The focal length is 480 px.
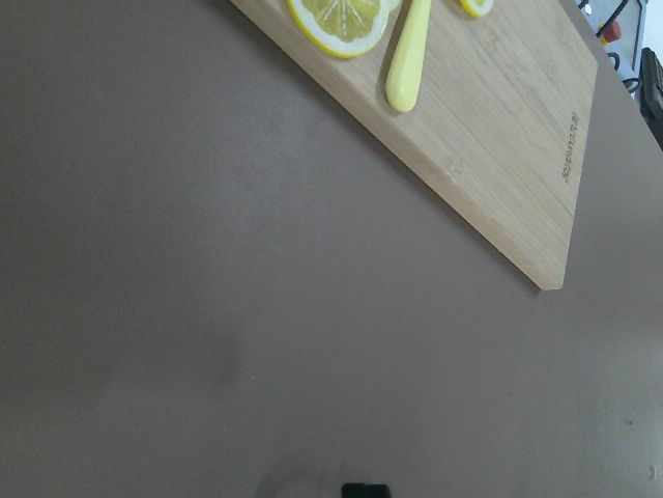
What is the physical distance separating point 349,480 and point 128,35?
8.83 inches

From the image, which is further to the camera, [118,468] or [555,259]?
[555,259]

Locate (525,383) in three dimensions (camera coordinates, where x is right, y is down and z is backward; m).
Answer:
(0.140, 0.095, -0.348)

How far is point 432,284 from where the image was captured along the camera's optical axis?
0.29 m

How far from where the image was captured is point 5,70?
0.17m

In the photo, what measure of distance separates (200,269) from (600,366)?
0.38 m

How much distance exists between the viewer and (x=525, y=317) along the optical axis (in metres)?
0.36

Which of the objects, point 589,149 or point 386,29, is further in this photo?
point 589,149

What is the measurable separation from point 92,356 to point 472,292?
0.760 ft

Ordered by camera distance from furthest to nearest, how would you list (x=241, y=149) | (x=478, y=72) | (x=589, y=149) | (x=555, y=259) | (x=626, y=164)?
(x=626, y=164) > (x=589, y=149) > (x=555, y=259) > (x=478, y=72) > (x=241, y=149)

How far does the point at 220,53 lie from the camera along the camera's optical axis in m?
0.22

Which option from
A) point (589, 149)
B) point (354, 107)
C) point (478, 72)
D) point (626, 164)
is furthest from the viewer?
point (626, 164)

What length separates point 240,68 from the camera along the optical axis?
0.740 feet

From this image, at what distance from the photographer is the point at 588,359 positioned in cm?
41.3

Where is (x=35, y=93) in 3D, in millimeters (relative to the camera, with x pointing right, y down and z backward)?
(-105, -56, -171)

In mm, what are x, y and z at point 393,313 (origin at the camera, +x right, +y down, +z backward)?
(34, 35, -271)

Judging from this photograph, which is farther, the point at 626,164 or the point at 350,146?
the point at 626,164

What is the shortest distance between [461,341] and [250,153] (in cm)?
17.8

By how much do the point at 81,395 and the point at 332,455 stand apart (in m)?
0.12

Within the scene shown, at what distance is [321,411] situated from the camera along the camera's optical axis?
0.23 metres

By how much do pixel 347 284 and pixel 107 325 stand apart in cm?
11.8

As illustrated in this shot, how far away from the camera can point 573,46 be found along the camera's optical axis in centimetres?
42.3

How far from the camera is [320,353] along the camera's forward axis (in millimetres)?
236
